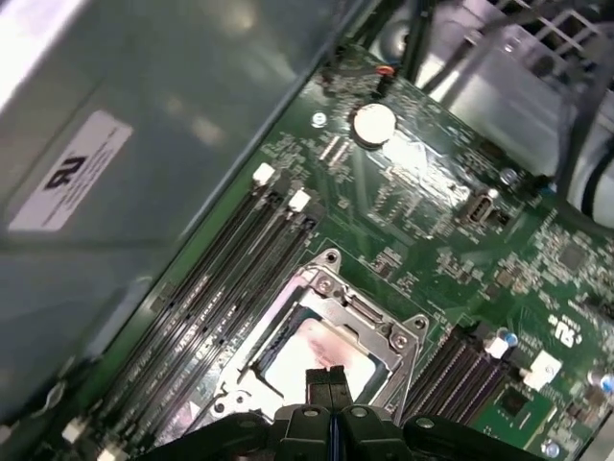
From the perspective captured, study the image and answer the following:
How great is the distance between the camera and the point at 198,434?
0.091m

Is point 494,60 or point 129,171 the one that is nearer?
point 129,171

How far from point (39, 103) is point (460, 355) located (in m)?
0.193

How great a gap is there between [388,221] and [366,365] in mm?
72

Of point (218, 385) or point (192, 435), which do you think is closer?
point (192, 435)

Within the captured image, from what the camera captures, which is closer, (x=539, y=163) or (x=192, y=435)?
(x=192, y=435)

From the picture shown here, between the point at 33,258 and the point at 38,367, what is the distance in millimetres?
73

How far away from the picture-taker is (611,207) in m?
0.208

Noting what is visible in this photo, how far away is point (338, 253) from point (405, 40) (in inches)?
4.78

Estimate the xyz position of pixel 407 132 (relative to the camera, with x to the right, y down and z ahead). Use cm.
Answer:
(5.2, -5.2, 19.4)

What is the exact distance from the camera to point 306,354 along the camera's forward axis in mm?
184

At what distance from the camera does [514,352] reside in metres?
0.183

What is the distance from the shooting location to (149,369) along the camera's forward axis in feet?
0.620

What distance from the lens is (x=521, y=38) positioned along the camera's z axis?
0.205m

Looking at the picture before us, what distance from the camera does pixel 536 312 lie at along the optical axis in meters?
0.194

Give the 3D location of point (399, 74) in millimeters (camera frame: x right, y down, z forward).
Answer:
(51, -86, 203)

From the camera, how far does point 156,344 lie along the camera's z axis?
0.189 meters

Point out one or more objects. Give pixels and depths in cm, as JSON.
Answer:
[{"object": "cover", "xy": [372, 320], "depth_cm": 18.7}, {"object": "cpu", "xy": [306, 348], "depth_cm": 18.4}]
